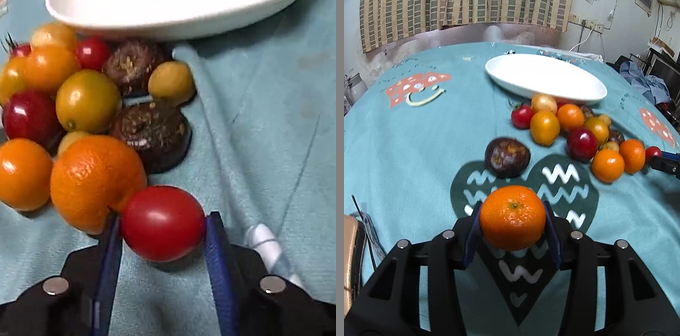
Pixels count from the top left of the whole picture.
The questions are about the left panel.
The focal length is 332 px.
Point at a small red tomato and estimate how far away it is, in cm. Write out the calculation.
Position in the image: (162, 222)
Edges: (134, 195), (191, 252)
Apparent size = sqrt((191 - 134)^2 + (252 - 195)^2) = 81 px
Actual size: about 3.0 cm
Distance = focal length * actual size / apparent size = 332 * 3.0 / 81 = 12.3 cm
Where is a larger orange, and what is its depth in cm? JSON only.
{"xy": [96, 183], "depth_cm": 13.2}
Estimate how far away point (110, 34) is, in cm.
22.0
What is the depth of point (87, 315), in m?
0.07
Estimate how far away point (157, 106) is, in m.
0.18
